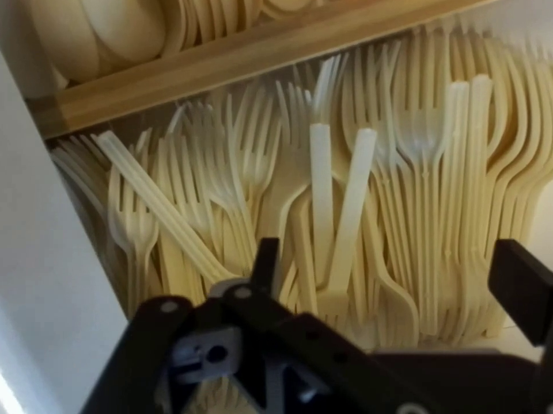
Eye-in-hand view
What's the distance from my viewpoint to the wooden divider located at (x=210, y=62)? Answer in cm. Roughly is fine.
Answer:
Approx. 16 cm.
Tell me how far it is between pixel (x=365, y=94) and pixel (x=15, y=338). Answer in cm. Roughly is fine.
Answer:
Approx. 16 cm.
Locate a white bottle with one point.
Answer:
I'd need a view that shows the white bottle, and this one doesn't.
